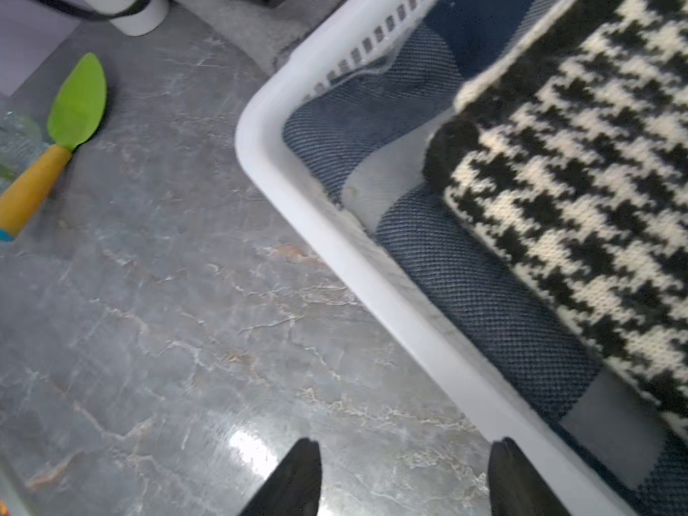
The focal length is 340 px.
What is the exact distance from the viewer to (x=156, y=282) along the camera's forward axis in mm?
321

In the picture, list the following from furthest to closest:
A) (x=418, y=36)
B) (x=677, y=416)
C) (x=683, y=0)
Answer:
1. (x=418, y=36)
2. (x=683, y=0)
3. (x=677, y=416)

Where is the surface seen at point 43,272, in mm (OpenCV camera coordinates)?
(-273, 13, 364)

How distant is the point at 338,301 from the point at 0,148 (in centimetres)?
36.7

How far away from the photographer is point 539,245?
0.128 m

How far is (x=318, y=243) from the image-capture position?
0.165 metres

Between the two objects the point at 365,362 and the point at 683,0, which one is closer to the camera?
the point at 683,0

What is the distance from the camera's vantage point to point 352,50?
0.215 meters

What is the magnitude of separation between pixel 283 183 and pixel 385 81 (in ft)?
0.303

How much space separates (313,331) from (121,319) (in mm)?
172

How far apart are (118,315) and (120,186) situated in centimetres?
12.4

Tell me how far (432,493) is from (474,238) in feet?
0.501

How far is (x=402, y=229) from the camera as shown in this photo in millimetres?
165

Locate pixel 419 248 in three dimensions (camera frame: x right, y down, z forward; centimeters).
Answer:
(3.7, -0.4, 15.9)

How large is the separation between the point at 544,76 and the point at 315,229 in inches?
4.95

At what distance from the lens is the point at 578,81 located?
145 mm

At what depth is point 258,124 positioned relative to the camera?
197mm

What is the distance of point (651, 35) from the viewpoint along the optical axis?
13.9 cm

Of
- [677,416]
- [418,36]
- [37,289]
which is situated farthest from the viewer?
[37,289]

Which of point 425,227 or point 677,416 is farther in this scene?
point 425,227

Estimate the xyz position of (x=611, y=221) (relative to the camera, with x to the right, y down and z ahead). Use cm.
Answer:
(10.4, -1.3, 11.9)

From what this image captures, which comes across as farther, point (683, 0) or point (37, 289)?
point (37, 289)

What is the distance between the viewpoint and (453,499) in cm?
19.7
